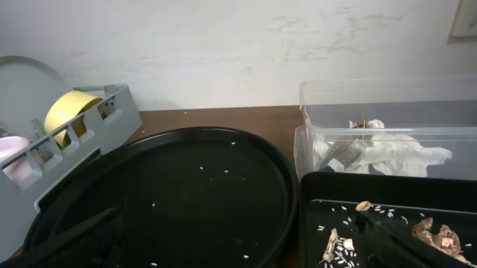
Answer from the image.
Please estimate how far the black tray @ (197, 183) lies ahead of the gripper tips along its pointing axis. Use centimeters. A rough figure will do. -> 24
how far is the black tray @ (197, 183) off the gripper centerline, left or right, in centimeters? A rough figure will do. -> 6 left
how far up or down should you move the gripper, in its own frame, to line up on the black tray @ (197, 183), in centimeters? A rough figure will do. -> 16 down
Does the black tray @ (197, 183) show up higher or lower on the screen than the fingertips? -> higher
